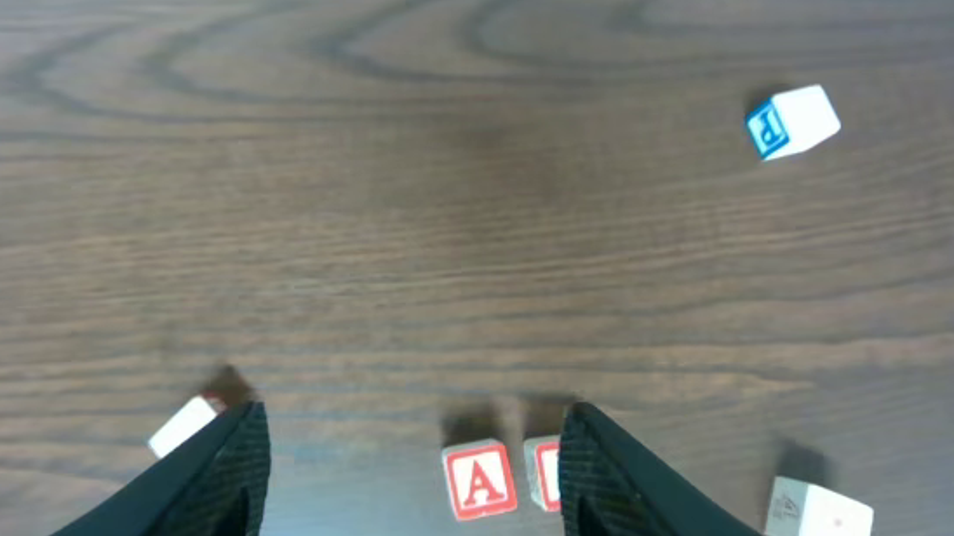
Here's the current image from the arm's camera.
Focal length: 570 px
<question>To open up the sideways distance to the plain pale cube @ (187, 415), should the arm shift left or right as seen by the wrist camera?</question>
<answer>right</answer>
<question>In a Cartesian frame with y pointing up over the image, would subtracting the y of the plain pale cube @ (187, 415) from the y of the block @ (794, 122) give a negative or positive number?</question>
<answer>positive</answer>
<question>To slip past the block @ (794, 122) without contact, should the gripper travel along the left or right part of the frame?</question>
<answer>left</answer>
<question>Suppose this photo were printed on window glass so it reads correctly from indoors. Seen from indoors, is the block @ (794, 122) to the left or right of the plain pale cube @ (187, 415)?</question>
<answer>right</answer>
